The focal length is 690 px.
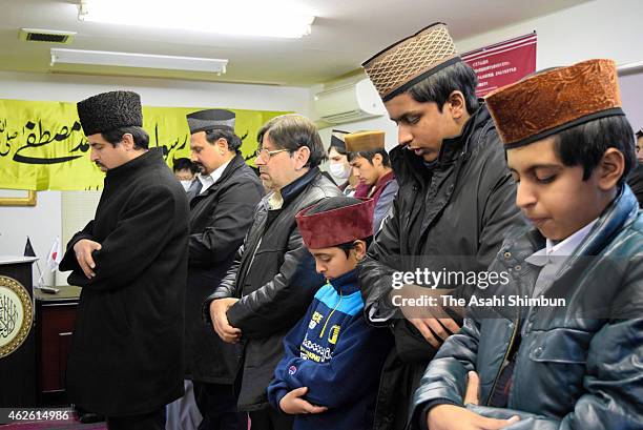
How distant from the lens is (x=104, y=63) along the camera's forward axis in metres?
5.92

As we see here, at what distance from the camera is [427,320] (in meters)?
1.42

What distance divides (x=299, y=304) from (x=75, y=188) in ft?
16.8

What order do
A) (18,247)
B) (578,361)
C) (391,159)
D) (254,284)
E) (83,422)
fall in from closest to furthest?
(578,361) → (391,159) → (254,284) → (83,422) → (18,247)

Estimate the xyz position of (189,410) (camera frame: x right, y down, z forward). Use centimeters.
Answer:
(-64, 95, 337)

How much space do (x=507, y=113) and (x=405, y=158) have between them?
0.60 meters

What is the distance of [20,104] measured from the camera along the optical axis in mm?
6508

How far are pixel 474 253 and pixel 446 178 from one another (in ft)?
0.68

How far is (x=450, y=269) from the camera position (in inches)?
57.7

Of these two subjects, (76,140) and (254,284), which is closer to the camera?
(254,284)

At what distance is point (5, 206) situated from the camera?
6453mm

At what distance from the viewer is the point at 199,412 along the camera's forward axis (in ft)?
11.0

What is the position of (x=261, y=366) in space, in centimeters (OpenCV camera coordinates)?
(-19, 48, 220)

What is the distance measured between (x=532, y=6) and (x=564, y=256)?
3892 mm

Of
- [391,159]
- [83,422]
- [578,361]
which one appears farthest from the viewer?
[83,422]

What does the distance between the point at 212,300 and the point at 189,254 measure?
0.65 meters

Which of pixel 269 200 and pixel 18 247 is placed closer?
pixel 269 200

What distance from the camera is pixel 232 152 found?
344 cm

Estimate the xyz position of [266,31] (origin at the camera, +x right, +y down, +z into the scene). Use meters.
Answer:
(-0.40, -1.34, 5.02)

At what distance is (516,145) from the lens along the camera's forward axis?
1.07m

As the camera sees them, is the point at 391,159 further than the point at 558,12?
No

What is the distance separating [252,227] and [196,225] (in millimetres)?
765

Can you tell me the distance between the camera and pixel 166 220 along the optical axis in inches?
99.5
